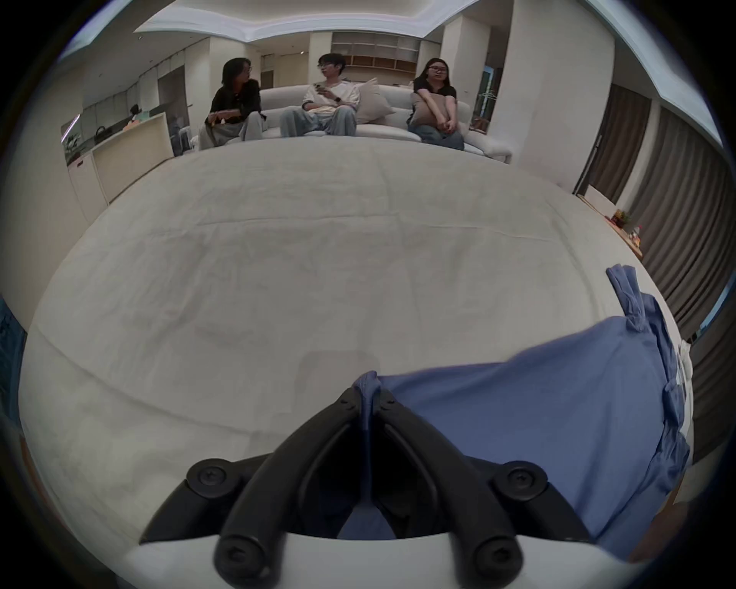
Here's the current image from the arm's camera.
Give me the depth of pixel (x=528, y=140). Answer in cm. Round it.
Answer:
roughly 106 cm
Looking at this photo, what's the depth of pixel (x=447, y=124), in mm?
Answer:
roughly 1177 mm
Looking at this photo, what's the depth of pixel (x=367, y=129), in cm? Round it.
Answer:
roughly 124 cm
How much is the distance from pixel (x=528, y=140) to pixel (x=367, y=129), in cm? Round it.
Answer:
roughly 122 cm
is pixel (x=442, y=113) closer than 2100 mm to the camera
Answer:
yes
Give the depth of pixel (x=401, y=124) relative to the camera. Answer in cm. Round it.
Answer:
roughly 143 cm
